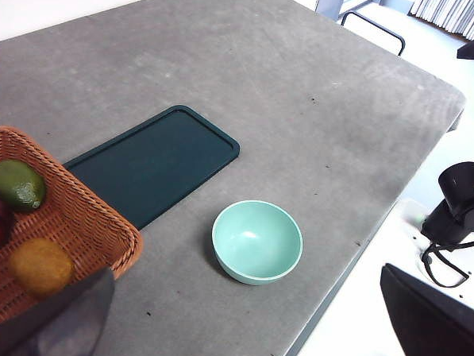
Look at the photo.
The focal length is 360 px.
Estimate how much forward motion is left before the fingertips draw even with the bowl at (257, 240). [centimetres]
36.1 cm.
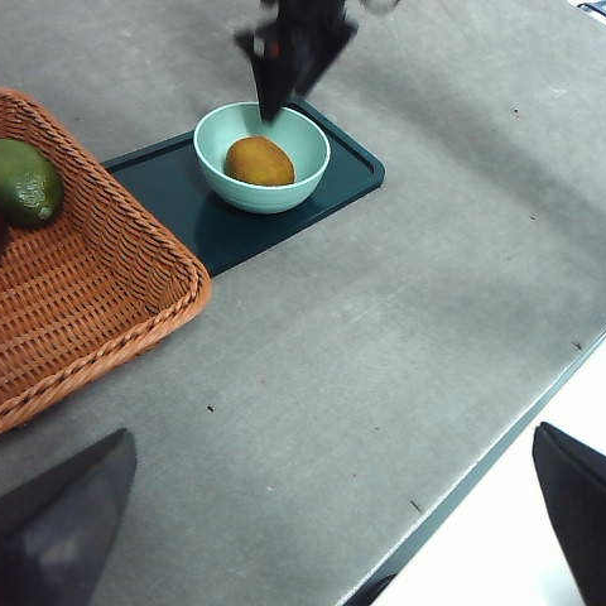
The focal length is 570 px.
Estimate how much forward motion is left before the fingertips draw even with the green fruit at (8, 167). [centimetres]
33.6 cm.
